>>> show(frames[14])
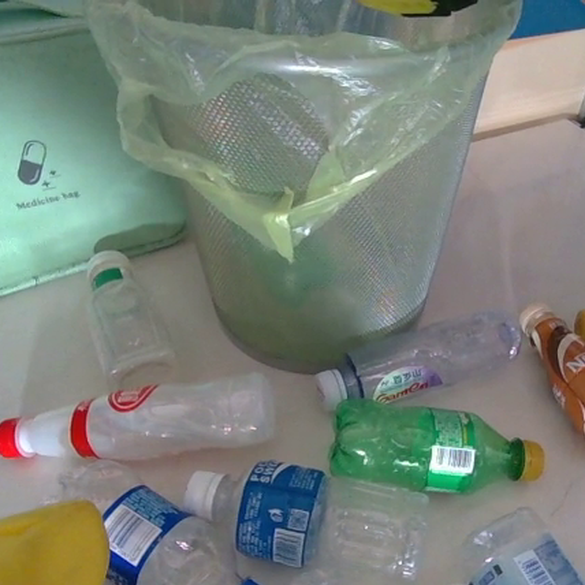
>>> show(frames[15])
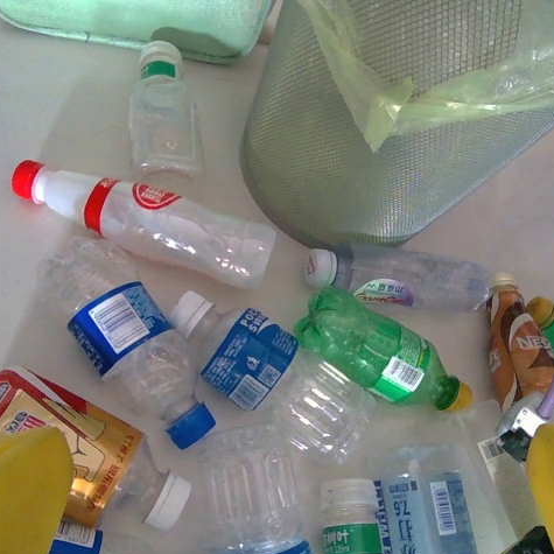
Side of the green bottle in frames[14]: right.
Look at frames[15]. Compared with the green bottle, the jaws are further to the left in the image.
